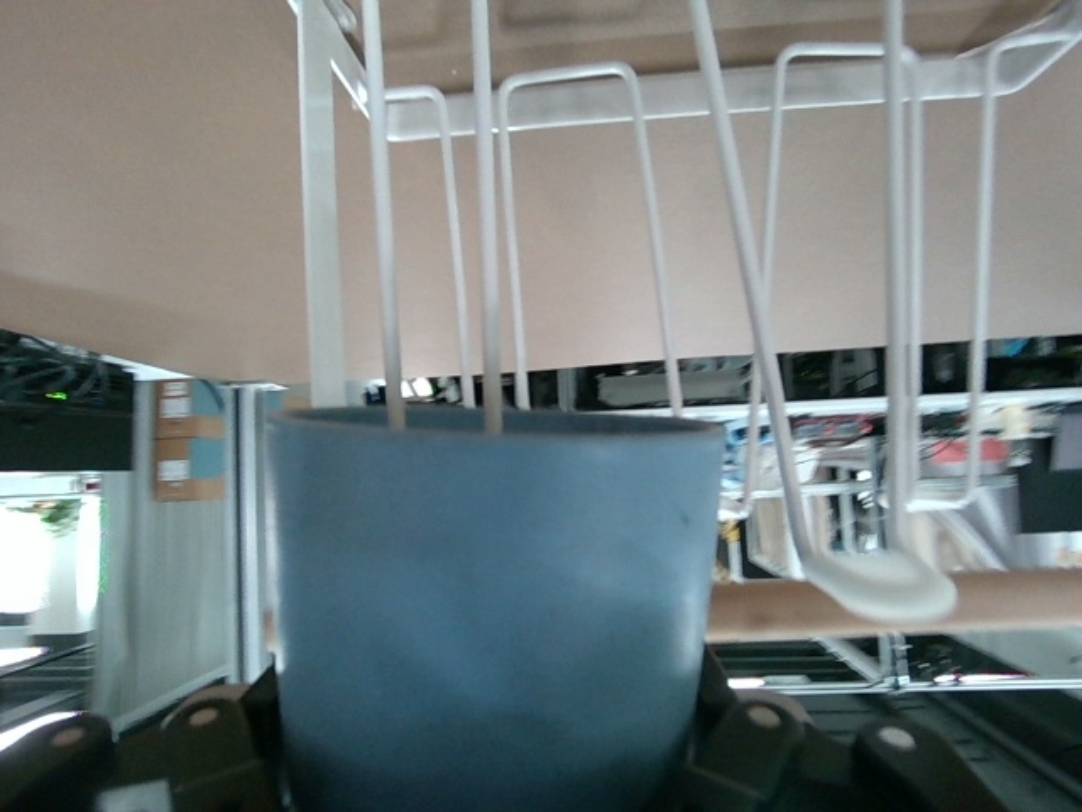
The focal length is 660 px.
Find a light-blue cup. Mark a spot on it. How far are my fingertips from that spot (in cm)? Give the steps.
Where the fingertips would meet: at (505, 661), depth: about 16.4 cm
Light-blue cup: at (494, 599), depth: about 8.5 cm
Forward = object depth - fingertip depth = 8.5 - 16.4 = -7.9 cm
Right of the fingertips: about 0.4 cm
Down from the fingertips: about -3.8 cm
Straight-line distance = sqrt(forward^2 + right^2 + down^2) = sqrt((-7.9)^2 + 0.4^2 + (-3.8)^2) = 8.8 cm
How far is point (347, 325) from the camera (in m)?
0.564
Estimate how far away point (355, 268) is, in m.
0.420
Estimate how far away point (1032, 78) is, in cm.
22.0
